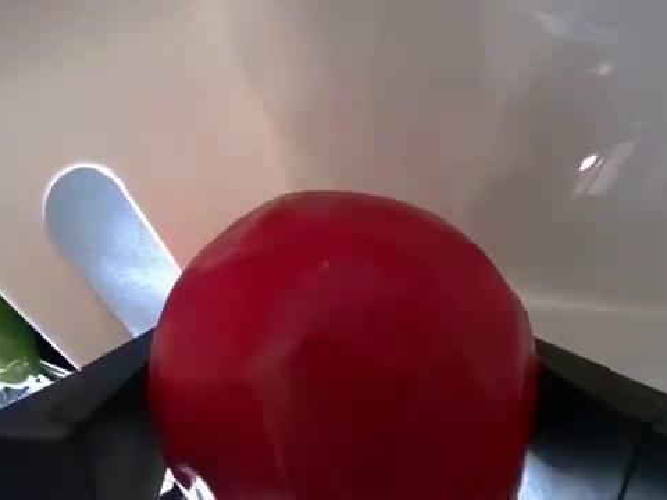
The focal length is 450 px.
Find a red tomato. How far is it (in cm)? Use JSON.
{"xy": [342, 363], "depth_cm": 6.2}
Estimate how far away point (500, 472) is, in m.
0.07
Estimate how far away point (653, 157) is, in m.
0.10
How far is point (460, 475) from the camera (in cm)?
6.3
